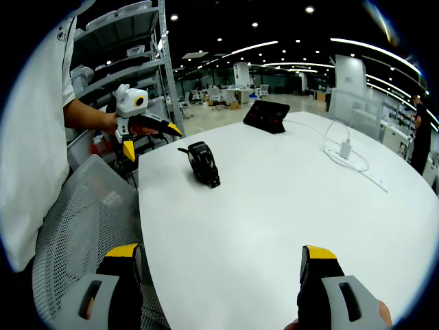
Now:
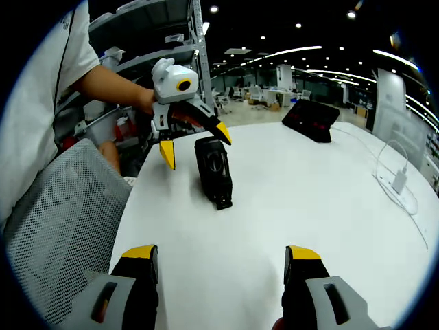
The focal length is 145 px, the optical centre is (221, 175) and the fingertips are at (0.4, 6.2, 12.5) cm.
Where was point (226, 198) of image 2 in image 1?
[216, 179]
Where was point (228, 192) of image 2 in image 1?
[216, 176]
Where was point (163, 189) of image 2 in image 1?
[164, 187]
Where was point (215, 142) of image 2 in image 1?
[203, 145]
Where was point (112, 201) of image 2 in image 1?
[125, 203]
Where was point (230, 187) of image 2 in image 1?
[217, 172]
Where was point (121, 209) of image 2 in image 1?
[134, 209]
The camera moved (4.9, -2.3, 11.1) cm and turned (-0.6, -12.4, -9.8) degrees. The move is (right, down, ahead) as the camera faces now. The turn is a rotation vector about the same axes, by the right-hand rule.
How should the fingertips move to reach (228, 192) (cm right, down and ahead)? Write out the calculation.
Match in image 1: (216, 176)
Lens distortion: small
Without the rotation = (216, 176) rotated by (0.6, 12.4, 9.8) degrees = (248, 176)
Disparity in x = 248 - 228 = 20 px
Pixels from centre = 248 - 221 = 27 px
Depth = (focal length * move right - pixels from centre * move ahead) / disparity = (145 * 4.9 - 27 * 11.1) / 20 = (710.5 - 299.7) / 20 = 410.8 / 20 = 20.5 cm
Right of the camera = (x - centre x) * depth / focal length = (228 - 221) * 20.5 / 145 = 1.0 cm
Down from the camera = (y - centre y) * depth / focal length = (192 - 175) * 20.5 / 145 = 2.4 cm
From the fingertips = (right, down, depth) - fingertips = (1.0, 2.4, 20.5) - (0.4, 6.2, 12.5) = (0.6, -3.8, 8.0) cm
Between the fingers? no
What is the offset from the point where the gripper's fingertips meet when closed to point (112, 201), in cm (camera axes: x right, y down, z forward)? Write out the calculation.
Match in image 1: (125, 203)
Lens distortion: too large to triangulate
Depth by eye: about 23.4 cm
Right of the camera: about -22.6 cm
Down from the camera: about 5.3 cm
From the fingertips = (right, down, depth) - fingertips = (-22.6, 5.3, 23.4) - (0.4, 6.2, 12.5) = (-23.0, -0.9, 10.9) cm
Between the fingers? no
